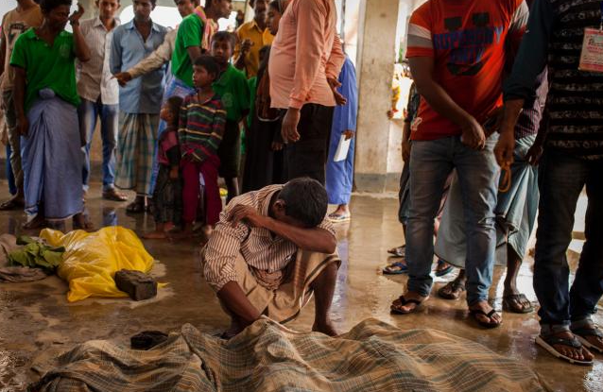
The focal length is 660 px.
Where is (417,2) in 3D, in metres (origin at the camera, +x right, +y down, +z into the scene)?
(3.17, -5.31, 18.29)

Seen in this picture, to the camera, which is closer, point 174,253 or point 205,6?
point 174,253

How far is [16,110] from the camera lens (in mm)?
5302

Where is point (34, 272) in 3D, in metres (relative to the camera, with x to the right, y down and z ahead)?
(-1.71, 0.49, 4.20)

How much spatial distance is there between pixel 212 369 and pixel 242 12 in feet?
25.7

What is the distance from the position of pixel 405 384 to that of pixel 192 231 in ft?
12.2

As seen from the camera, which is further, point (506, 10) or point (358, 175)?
point (358, 175)

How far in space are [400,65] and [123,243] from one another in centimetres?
715

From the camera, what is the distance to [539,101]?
4.05 meters

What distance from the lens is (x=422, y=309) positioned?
13.3 feet

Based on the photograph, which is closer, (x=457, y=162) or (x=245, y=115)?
(x=457, y=162)

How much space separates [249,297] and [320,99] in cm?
160

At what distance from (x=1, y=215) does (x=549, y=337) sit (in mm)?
4892

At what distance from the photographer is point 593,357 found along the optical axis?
3300 millimetres

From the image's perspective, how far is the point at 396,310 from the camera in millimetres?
3896

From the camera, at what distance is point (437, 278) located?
15.8ft

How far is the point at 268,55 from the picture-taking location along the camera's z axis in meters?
4.91

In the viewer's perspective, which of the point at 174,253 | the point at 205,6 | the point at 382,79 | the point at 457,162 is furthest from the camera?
the point at 382,79

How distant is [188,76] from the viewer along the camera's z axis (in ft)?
19.6

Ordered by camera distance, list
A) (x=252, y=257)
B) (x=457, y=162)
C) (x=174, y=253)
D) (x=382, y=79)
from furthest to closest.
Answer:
(x=382, y=79)
(x=174, y=253)
(x=457, y=162)
(x=252, y=257)

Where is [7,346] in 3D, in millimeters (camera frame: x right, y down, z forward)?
(-1372, 700, 3056)

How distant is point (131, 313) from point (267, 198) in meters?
1.10

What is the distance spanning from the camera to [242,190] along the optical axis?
540cm
